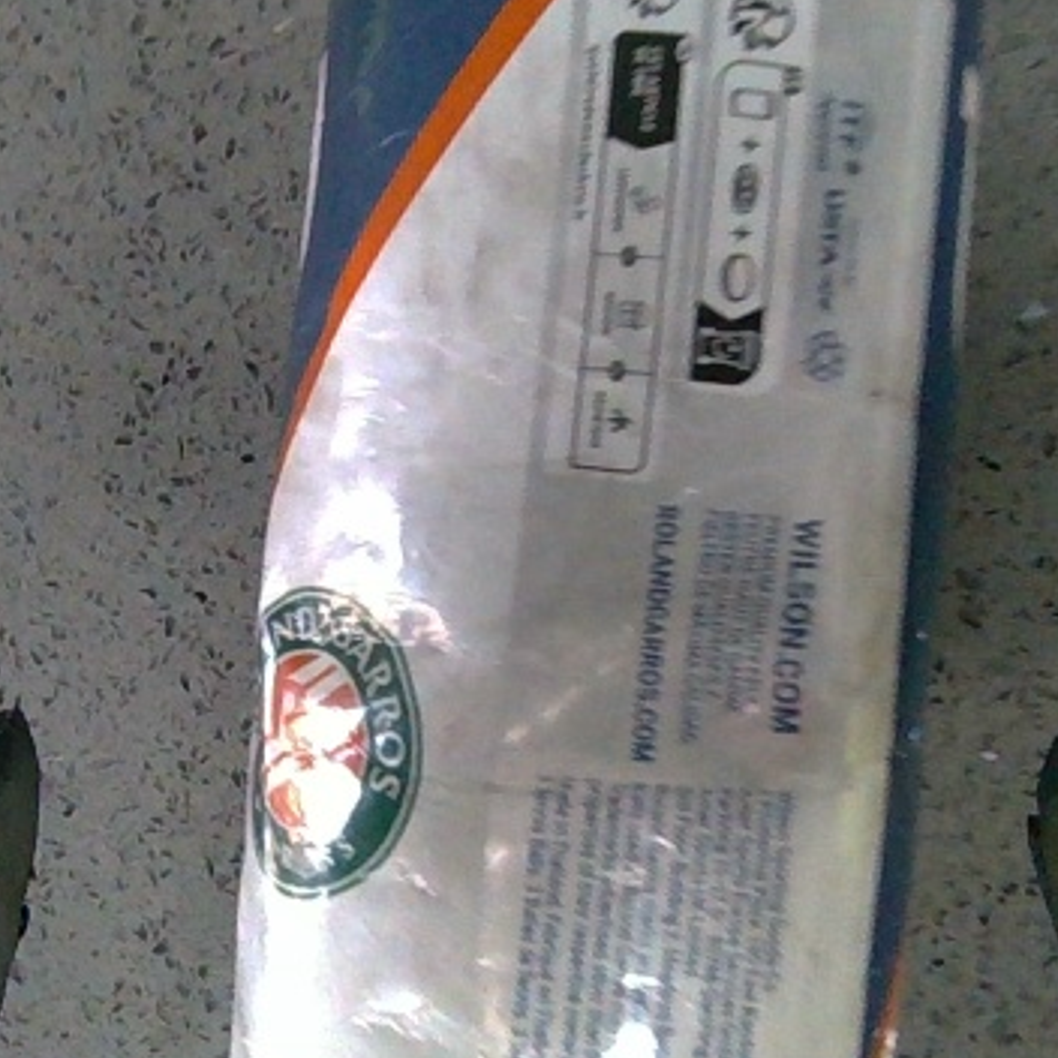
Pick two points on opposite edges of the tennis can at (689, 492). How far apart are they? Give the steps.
Real span ~ 5.4 cm
Edges: (280, 454), (935, 515)
Apparent span = sqrt((935 - 280)**2 + (515 - 454)**2) = 658 px
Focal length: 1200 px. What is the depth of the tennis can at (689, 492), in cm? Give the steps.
Depth = focal length * real span / apparent span = 1200 * 5.4 / 658 = 9.8 cm
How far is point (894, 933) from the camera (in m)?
0.096
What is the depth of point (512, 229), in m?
0.094
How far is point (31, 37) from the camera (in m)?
0.196
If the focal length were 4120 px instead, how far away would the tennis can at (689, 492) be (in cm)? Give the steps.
Depth = focal length * real span / apparent span = 4120 * 5.4 / 658 = 33.8 cm
